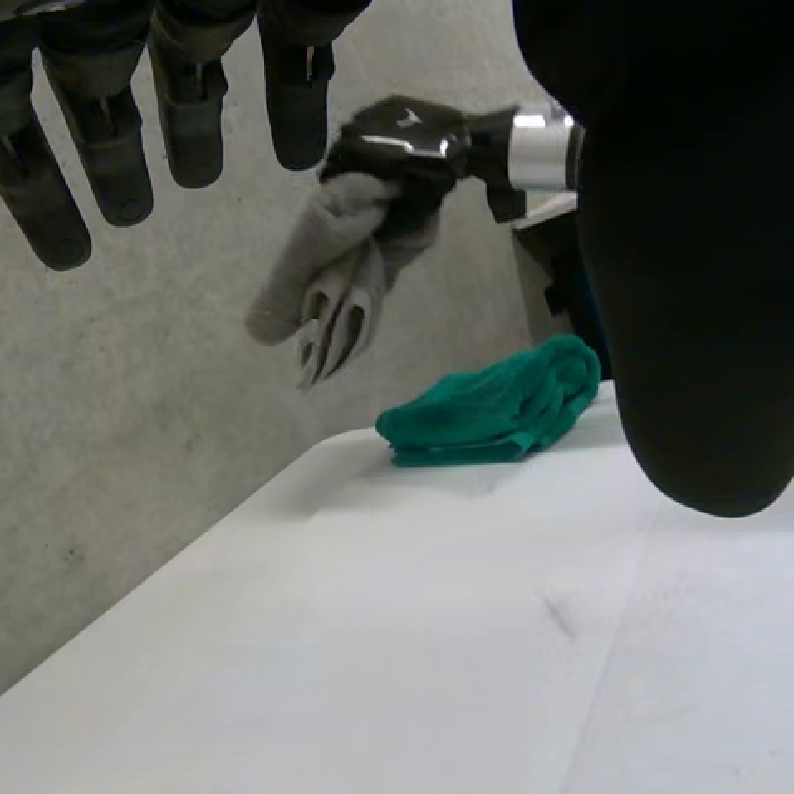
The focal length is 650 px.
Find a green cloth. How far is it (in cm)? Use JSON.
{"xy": [492, 407], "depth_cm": 63.0}
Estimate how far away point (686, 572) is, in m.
0.389
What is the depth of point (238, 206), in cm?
97.6
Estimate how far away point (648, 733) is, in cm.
29.7
